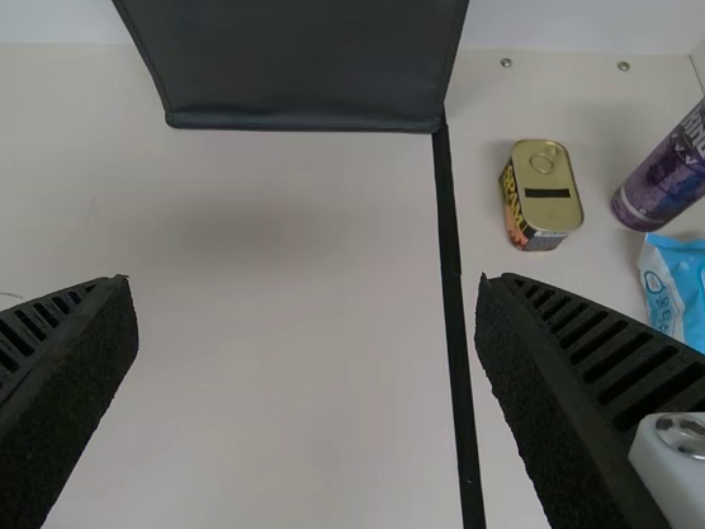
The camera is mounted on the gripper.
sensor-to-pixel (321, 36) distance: 43.2 cm
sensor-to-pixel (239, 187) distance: 50.5 cm
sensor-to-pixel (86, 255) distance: 46.9 cm
